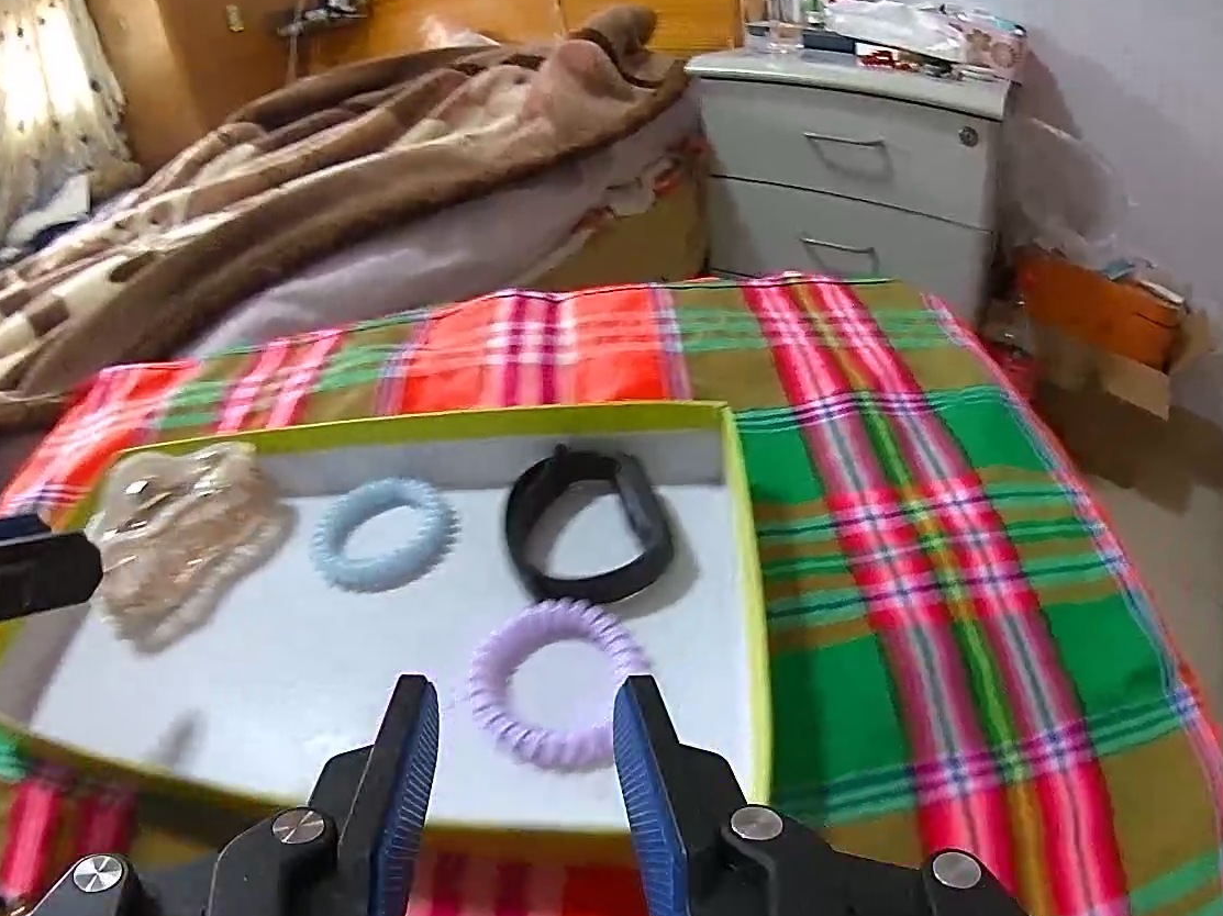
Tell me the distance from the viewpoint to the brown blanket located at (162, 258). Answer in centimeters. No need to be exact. Its depth is about 54cm.
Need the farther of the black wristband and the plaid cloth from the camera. It's the black wristband.
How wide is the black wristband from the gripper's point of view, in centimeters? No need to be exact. About 6cm.
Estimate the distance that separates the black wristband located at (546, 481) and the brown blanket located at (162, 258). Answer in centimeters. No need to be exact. They're about 52cm apart.
